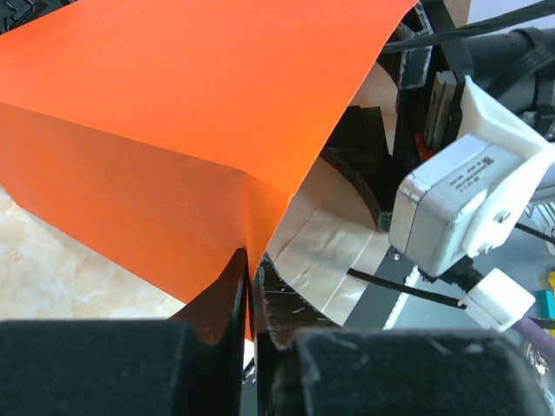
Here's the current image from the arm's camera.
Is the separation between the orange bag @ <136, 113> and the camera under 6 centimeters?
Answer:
No
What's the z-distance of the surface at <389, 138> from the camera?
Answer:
25.0 centimeters
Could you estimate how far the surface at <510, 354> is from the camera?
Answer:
3.3 centimeters
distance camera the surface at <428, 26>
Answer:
19.2 centimeters
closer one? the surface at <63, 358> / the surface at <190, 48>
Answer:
The surface at <63, 358>
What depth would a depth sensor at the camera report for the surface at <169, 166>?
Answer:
12.7 centimeters
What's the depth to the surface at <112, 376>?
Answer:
2.9 centimeters
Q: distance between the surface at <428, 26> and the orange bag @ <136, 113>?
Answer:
15.1 centimeters
